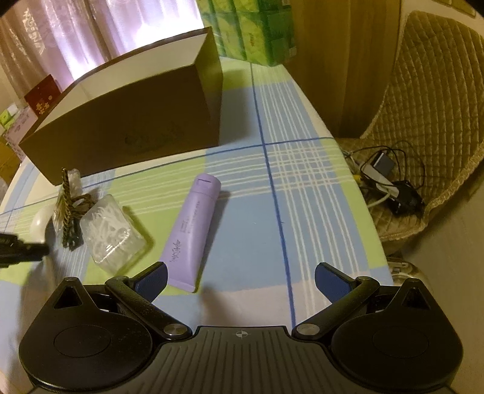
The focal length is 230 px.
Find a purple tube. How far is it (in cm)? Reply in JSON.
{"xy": [182, 253], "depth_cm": 19.7}
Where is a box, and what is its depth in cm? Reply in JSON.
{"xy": [150, 103], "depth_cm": 22.7}
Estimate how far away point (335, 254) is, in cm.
18.7
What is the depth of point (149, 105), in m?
0.23
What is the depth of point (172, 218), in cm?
24.0
